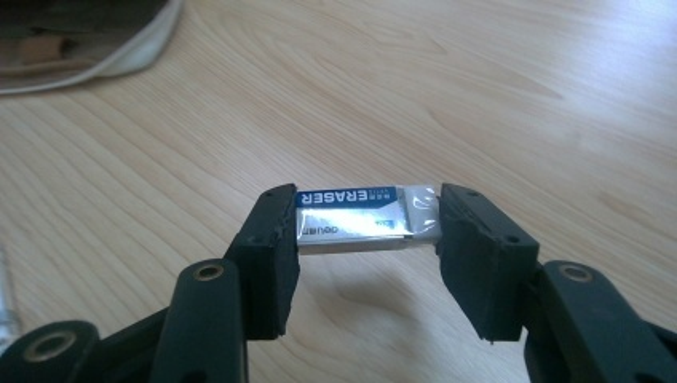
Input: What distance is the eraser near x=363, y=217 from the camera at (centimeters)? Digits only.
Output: 9.0
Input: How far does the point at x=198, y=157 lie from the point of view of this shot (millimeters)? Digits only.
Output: 184
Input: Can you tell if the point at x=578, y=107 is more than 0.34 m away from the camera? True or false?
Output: false
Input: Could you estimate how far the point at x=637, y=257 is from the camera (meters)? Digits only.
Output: 0.144
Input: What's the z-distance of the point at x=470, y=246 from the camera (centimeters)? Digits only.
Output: 7.9
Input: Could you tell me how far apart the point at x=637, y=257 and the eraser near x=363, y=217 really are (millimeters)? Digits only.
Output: 133
